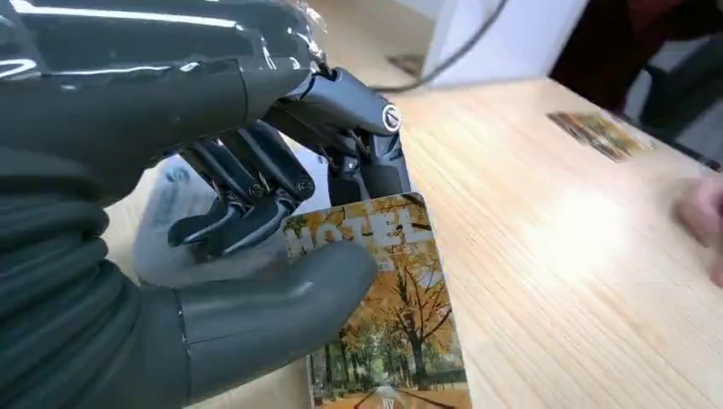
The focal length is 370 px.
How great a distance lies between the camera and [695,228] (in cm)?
25.2
